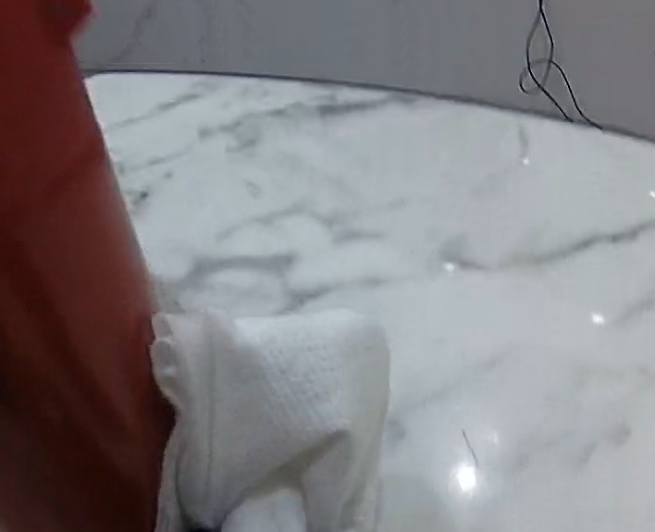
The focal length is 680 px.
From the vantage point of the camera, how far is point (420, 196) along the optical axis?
341 millimetres

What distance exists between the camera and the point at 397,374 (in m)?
0.237

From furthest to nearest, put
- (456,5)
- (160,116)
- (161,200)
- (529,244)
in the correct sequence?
(456,5), (160,116), (161,200), (529,244)

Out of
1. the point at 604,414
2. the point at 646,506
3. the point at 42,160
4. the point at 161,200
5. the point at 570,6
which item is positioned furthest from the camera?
the point at 570,6

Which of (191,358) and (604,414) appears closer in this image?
(191,358)

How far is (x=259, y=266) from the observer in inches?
12.06

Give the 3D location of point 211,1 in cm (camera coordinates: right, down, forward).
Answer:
(-29.4, -71.8, 174.8)

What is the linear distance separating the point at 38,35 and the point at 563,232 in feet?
0.821

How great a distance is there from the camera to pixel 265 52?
172.7cm

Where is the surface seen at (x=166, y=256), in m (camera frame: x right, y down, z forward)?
(-0.076, -0.005, 0.326)

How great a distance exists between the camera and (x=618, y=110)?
124.1 centimetres

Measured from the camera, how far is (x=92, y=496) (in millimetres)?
128

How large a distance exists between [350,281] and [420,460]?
100 mm

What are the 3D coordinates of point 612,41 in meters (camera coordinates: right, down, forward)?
(0.531, -0.438, 1.179)

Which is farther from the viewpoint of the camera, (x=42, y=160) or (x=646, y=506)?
(x=646, y=506)

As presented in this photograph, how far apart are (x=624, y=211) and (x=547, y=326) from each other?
0.326 ft

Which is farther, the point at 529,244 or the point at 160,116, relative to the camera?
the point at 160,116

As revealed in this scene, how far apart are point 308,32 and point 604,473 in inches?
61.36

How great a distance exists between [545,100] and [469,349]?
121.6 cm

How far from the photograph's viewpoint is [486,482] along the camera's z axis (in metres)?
0.193

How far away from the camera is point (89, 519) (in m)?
0.129

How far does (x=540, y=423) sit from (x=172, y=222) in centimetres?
22.0

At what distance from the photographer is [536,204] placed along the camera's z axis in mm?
323
